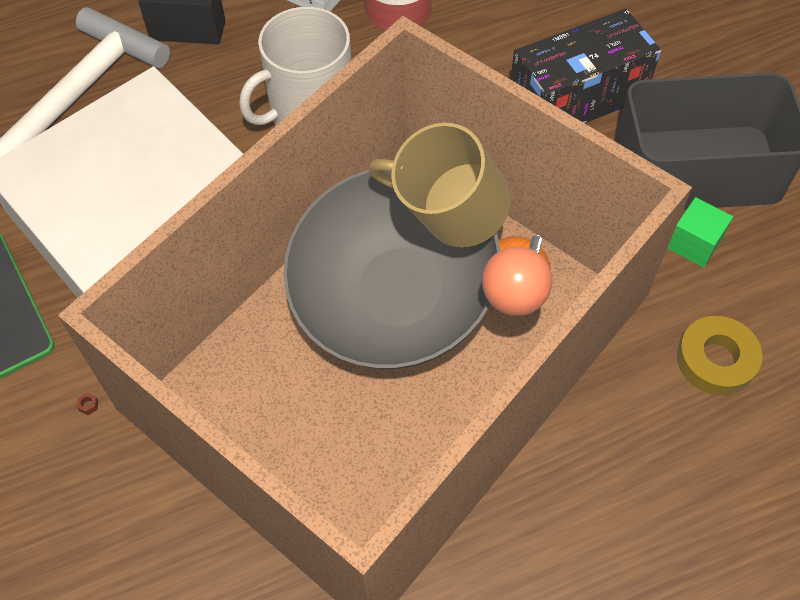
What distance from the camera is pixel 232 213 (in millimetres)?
824

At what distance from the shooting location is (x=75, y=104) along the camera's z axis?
1.060 meters

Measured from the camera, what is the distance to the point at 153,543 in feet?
2.684

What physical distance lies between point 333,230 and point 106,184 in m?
0.215

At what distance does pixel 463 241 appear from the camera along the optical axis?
2.774ft

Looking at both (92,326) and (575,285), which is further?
(575,285)

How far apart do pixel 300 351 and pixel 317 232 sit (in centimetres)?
11.0

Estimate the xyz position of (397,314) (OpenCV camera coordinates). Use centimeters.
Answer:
(-0.2, 1.3, 90.4)

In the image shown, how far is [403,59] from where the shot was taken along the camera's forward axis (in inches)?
35.76

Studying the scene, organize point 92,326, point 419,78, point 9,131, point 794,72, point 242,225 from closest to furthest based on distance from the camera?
point 92,326 → point 242,225 → point 419,78 → point 9,131 → point 794,72

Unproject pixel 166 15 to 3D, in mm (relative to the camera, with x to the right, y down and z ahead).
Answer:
(-253, -308, 1070)

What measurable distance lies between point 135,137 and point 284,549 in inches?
16.55

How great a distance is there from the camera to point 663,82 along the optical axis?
0.965 m

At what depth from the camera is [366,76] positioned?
87.2 centimetres

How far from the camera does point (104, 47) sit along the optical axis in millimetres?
1067

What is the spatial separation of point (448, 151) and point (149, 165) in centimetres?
28.8

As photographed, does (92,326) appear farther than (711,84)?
No

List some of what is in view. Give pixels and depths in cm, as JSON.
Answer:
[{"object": "mug", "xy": [445, 180], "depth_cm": 88.0}, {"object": "box", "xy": [111, 176], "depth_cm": 92.3}]
